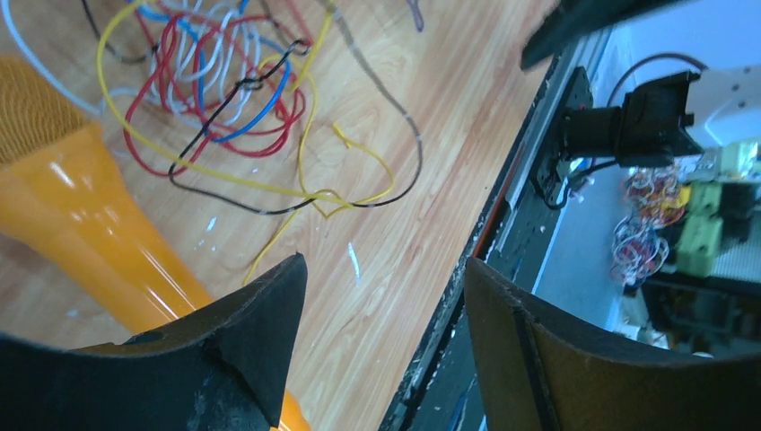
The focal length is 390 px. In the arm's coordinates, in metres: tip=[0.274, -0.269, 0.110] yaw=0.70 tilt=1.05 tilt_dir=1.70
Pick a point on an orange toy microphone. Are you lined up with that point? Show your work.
Orange toy microphone: pixel (72, 215)
Going straight down, the gripper lands at: (259, 237)
Offset right in the picture ≈ -0.090 m
Offset up in the picture ≈ 0.019 m
Picture right, in the arm's axes = (cos(yaw), sin(yaw)) = (cos(0.70), sin(0.70)) = (0.765, 0.644)
Picture up, in the arm's axes = (-sin(yaw), cos(yaw)) = (-0.644, 0.765)
Move = offset right × picture right + offset up × picture up = -0.090 × (0.765, 0.644) + 0.019 × (-0.644, 0.765) = (-0.081, -0.043) m
New position = tip + move = (0.274, -0.269) + (-0.081, -0.043) = (0.193, -0.312) m
Length of the move = √((-0.081)² + (-0.043)²) = 0.092 m
Lined up (within 0.02 m)? 0.092 ≥ 0.02, so no
